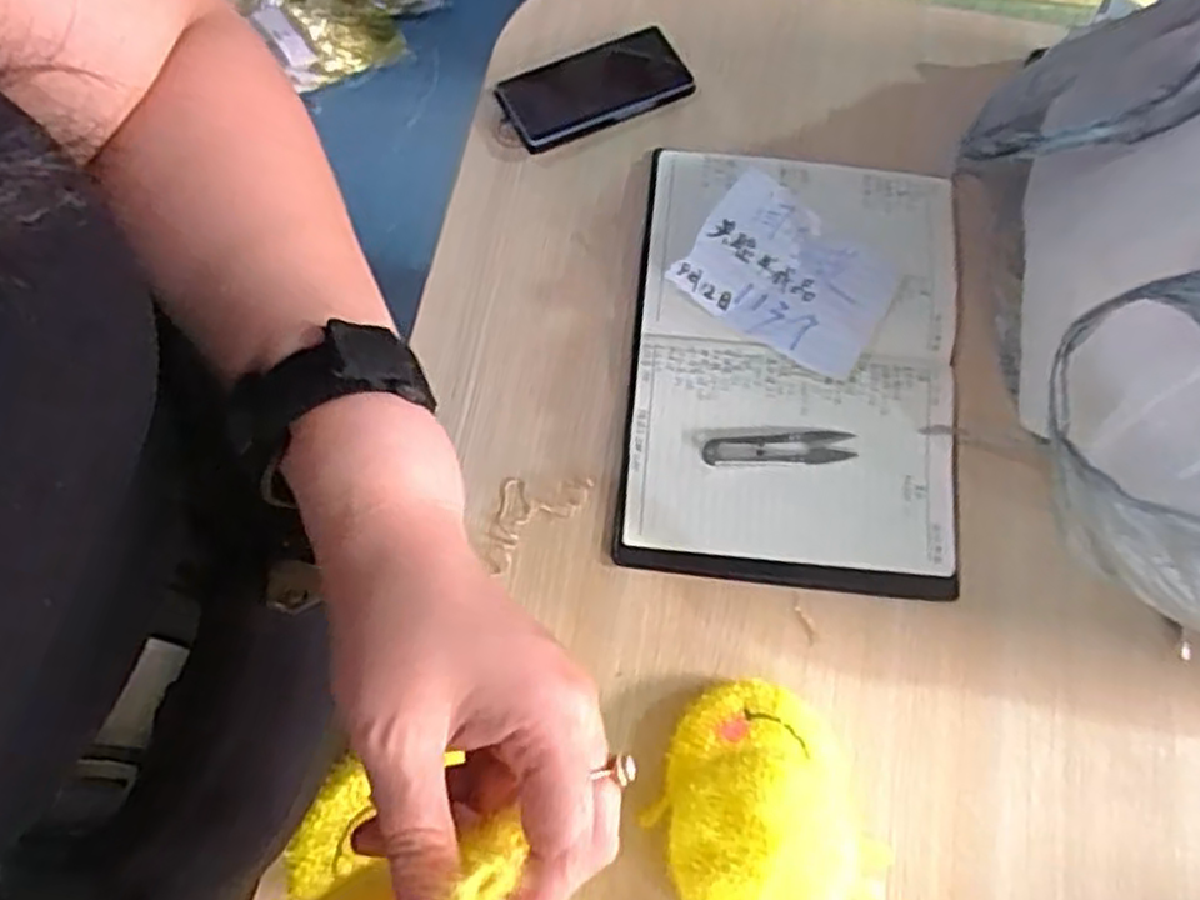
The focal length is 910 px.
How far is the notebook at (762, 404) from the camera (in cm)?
70.3
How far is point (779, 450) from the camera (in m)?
0.69
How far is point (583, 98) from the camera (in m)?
0.77
